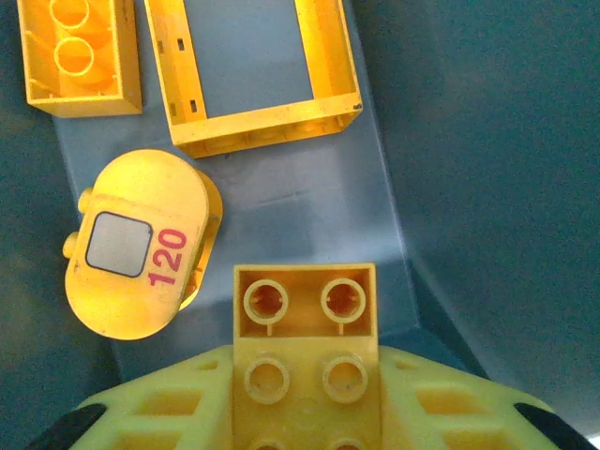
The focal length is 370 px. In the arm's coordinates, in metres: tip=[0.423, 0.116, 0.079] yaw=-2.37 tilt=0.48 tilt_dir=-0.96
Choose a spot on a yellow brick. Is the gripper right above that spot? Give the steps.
Yellow brick: pixel (306, 318)
Where the gripper would land: (306, 365)
Gap right in the image ≈ -0.001 m
Gap up in the image ≈ 0.015 m
Image right, in the arm's axes = (cos(yaw), sin(yaw)) = (cos(-2.37), sin(-2.37)) = (-0.717, -0.697)
Image up, in the arm's axes = (-sin(yaw), cos(yaw)) = (0.697, -0.717)
Move = gap right * image right + gap up * image up = -0.001 * (-0.717, -0.697) + 0.015 * (0.697, -0.717) = (0.011, -0.010) m
Target = tip + move = (0.423, 0.116) + (0.011, -0.010) = (0.434, 0.106) m
Length of the move = sqrt(0.011^2 + (-0.010)^2) = 0.015 m
Lined up (within 0.02 m)? 0.015 < 0.02, so yes
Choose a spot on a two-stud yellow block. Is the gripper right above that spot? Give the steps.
Two-stud yellow block: pixel (81, 51)
Where the gripper would land: (306, 365)
Gap right in the image ≈ -0.077 m
Gap up in the image ≈ 0.100 m
Image right, in the arm's axes = (cos(yaw), sin(yaw)) = (cos(-2.37), sin(-2.37)) = (-0.717, -0.697)
Image up, in the arm's axes = (-sin(yaw), cos(yaw)) = (0.697, -0.717)
Move = gap right * image right + gap up * image up = -0.077 * (-0.717, -0.697) + 0.100 * (0.697, -0.717) = (0.125, -0.018) m
Target = tip + move = (0.423, 0.116) + (0.125, -0.018) = (0.548, 0.098) m
Length of the move = sqrt(0.125^2 + (-0.018)^2) = 0.126 m
Lined up (within 0.02 m)? 0.126 >= 0.02, so no
